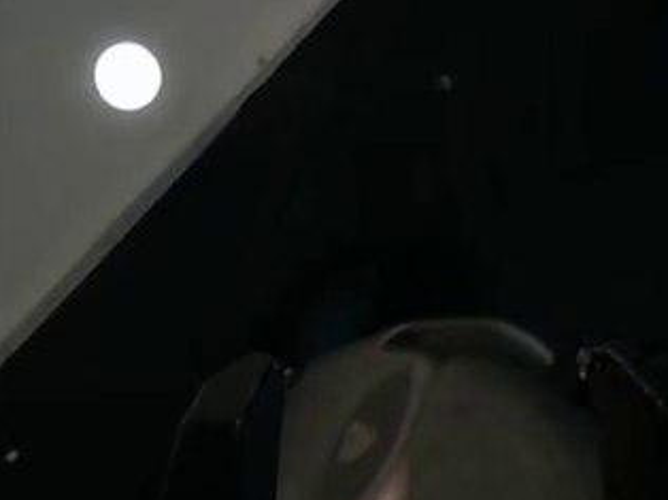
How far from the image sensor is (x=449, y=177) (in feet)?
2.068

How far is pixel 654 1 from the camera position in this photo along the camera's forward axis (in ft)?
2.044

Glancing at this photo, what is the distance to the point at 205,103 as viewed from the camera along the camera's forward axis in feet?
2.013

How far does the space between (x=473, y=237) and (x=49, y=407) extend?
0.334m

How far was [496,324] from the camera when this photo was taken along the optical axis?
329 mm

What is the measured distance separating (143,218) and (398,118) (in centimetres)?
19.6

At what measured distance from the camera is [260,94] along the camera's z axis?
0.613m

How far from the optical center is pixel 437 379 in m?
0.271

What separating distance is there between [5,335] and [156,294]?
11.1 centimetres

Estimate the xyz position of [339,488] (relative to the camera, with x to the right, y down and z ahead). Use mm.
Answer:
(2, 78, 282)

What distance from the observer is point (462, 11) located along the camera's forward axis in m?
0.614

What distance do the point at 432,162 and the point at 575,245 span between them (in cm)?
12.8

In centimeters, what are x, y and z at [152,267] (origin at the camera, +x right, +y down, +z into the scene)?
(-12.9, 1.2, 62.6)

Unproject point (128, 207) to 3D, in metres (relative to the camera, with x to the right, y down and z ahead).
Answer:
(-0.145, -0.030, 0.622)

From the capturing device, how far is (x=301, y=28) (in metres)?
0.607

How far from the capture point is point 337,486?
0.935 feet

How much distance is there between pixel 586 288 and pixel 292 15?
0.977ft

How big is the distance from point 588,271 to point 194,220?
0.297 metres
